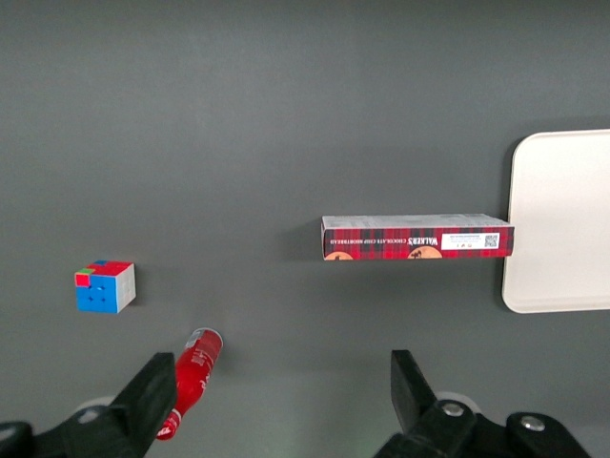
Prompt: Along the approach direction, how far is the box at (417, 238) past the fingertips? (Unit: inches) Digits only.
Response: 11.6

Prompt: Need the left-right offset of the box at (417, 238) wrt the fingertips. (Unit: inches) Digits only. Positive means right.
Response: +5.9

